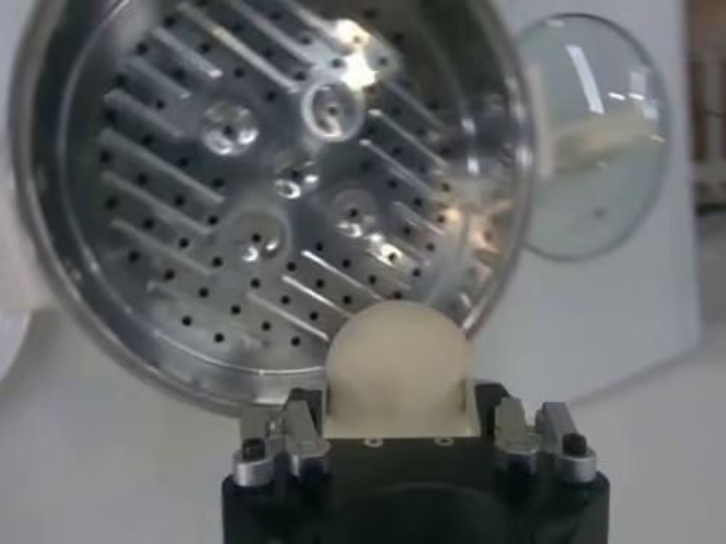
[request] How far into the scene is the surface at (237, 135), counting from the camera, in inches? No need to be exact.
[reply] 13 in.
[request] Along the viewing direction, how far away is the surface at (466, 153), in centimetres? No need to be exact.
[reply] 36 cm.
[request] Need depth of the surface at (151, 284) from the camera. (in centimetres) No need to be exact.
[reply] 31 cm.
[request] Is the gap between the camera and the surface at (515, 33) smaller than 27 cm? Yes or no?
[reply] No.
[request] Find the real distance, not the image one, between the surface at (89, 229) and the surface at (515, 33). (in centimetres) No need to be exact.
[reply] 49 cm.
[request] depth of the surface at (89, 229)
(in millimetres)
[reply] 290 mm.
